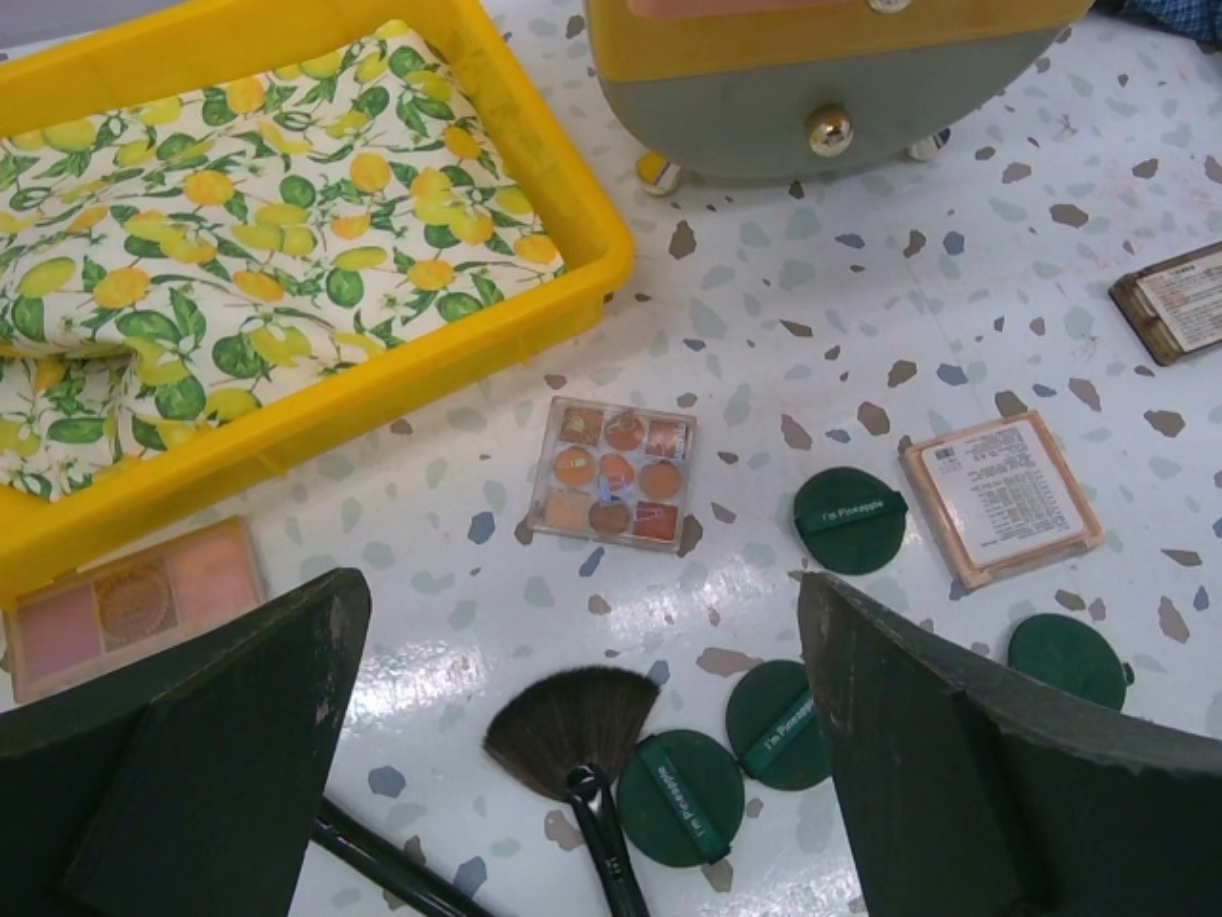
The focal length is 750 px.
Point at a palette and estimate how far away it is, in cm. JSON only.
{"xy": [613, 463], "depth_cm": 35.2}
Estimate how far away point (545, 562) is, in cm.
34.1
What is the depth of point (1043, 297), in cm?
39.5
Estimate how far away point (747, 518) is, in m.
0.350
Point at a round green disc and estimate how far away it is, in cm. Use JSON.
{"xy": [1058, 650], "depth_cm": 32.4}
